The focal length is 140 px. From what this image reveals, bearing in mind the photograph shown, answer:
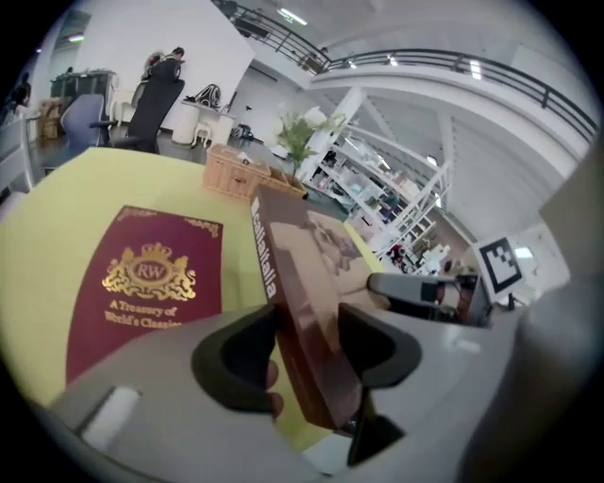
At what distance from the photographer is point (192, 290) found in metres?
0.13

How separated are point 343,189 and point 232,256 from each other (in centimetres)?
209.4

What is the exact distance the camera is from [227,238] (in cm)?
27.5

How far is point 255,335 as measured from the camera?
6.4 cm

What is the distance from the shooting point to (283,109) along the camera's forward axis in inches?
12.54

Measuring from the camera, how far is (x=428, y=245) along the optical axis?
4.83 m

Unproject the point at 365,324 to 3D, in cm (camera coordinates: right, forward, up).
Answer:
(3.2, 6.2, -4.6)

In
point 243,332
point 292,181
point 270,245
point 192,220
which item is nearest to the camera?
point 243,332

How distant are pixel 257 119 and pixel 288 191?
5.49m

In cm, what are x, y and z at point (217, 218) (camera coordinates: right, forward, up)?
(-19.5, 29.4, 4.0)

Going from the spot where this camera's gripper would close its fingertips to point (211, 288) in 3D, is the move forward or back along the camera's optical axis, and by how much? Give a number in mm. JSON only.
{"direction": "forward", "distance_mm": 36}

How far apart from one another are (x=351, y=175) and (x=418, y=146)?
2626 mm

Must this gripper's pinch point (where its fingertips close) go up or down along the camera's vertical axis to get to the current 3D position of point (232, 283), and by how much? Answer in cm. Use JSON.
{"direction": "down", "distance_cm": 2.6}

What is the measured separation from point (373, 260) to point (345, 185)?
5.830ft

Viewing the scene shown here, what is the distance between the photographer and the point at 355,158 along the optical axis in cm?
195.5

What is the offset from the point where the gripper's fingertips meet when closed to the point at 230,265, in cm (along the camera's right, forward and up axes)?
(-13.8, 12.6, 0.0)

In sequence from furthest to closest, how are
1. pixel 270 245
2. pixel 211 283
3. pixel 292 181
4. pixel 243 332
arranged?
1. pixel 292 181
2. pixel 211 283
3. pixel 270 245
4. pixel 243 332

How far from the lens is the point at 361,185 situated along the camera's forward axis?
6.910 feet

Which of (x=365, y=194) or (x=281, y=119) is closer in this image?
(x=281, y=119)

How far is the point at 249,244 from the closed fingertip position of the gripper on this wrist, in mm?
224

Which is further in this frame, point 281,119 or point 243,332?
point 281,119

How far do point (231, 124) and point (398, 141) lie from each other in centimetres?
444.0

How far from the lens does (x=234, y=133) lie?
3.73 metres

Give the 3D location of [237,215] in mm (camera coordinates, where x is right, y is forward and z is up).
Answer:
(-165, 336, 51)

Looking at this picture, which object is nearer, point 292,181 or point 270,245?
point 270,245

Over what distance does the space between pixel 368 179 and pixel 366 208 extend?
0.62 metres

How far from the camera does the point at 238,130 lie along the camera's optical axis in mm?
3734
